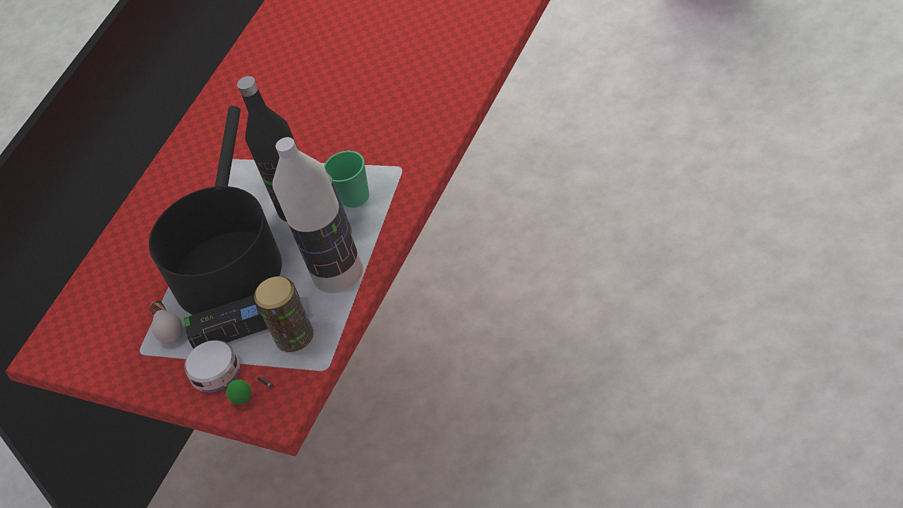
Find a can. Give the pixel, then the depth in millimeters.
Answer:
(211, 365), 2674 millimeters

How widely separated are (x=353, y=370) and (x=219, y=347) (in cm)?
91.3

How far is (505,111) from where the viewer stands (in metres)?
4.015

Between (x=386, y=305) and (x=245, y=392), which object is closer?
(x=245, y=392)

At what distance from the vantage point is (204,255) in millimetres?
2887

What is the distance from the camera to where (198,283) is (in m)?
2.717

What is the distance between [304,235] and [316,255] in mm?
51

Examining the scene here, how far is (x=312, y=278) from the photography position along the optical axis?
2.774m

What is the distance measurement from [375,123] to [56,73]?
5.775 ft

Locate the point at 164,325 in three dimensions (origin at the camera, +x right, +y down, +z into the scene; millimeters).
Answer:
(-474, 118, 2739)

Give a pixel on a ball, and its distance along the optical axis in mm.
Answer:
(238, 391), 2628 mm

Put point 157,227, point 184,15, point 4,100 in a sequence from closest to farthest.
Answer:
1. point 157,227
2. point 184,15
3. point 4,100

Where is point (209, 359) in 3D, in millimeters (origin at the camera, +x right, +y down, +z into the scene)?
(-391, 170, 2684)

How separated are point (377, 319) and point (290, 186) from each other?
1.109 metres

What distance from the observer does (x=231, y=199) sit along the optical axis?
9.330 ft

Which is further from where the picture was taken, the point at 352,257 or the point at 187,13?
the point at 187,13

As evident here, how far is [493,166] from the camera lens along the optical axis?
390.1 centimetres

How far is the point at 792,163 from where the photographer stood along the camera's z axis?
3706 millimetres

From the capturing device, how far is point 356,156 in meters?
2.868
